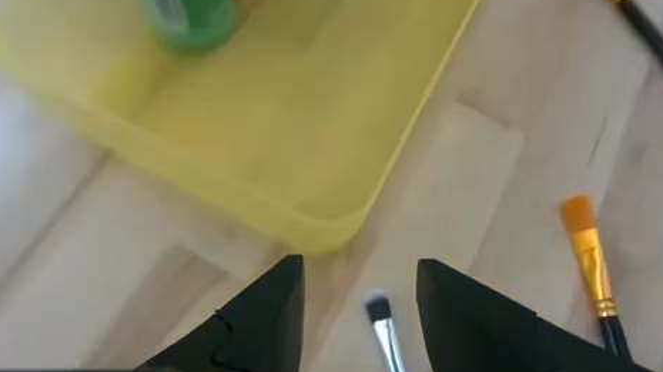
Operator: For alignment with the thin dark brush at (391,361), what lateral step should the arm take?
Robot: Should be 2.0 centimetres to the right.
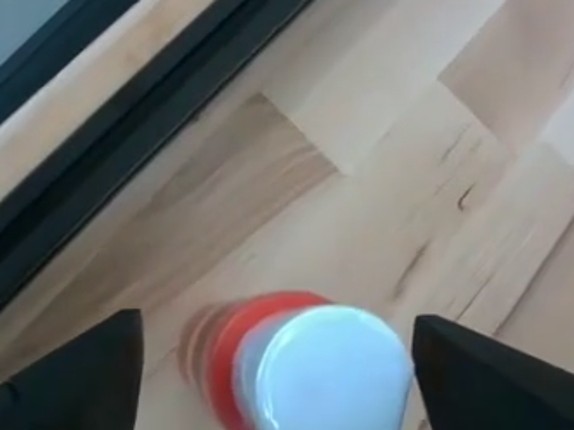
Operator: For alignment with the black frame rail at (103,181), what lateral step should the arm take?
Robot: Should be 4.8 centimetres to the left.
